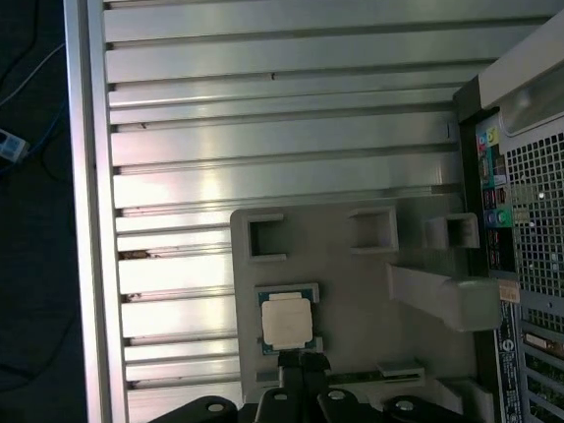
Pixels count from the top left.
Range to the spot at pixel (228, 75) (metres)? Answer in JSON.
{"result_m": 0.370}
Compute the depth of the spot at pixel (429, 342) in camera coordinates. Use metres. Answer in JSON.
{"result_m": 0.354}
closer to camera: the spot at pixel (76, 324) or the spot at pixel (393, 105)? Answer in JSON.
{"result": "spot at pixel (393, 105)"}
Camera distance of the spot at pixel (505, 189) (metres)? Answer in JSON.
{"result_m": 0.317}
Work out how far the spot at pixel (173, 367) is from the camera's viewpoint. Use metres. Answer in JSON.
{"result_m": 0.353}
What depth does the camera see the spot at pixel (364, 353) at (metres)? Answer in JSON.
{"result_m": 0.352}
